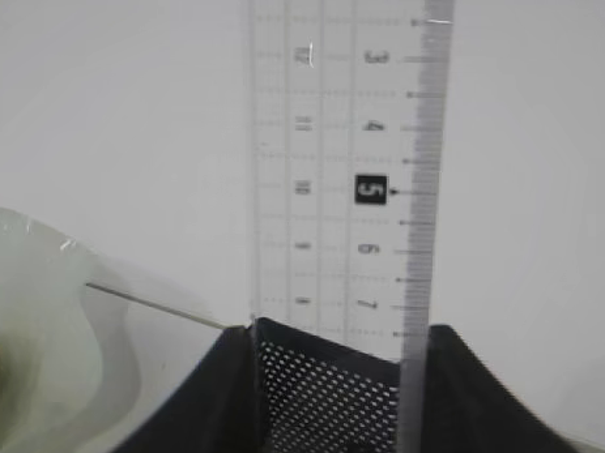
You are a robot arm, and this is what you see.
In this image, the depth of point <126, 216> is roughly 40 cm.
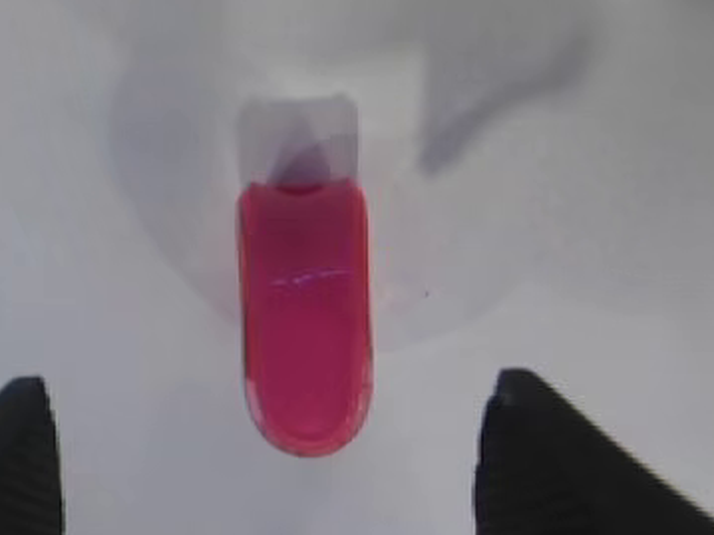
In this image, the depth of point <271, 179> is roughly 17 cm.
